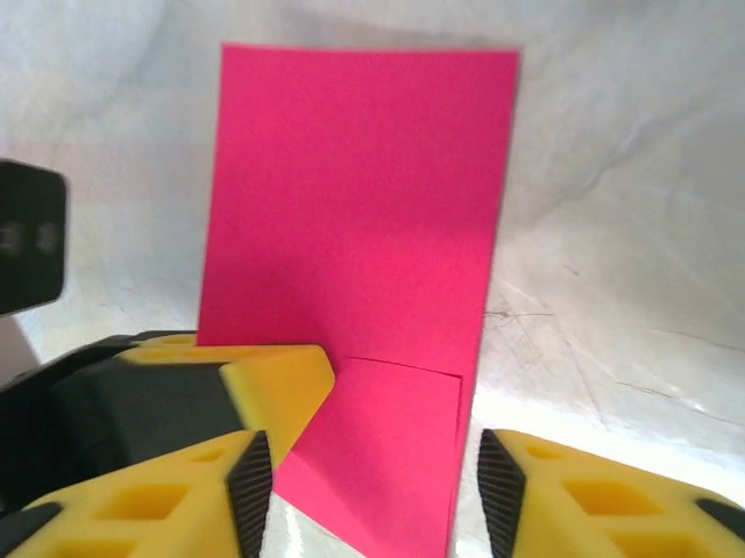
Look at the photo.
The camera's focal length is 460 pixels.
Question: How far apart are the fingertips and the paper at (361, 159) in centimeters?
Answer: 9.4

